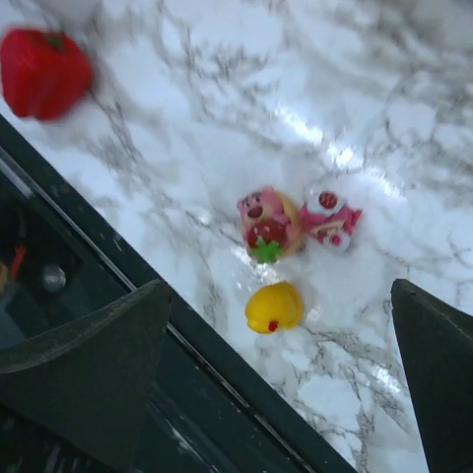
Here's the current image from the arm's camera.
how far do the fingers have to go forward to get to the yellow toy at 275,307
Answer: about 6.9 centimeters
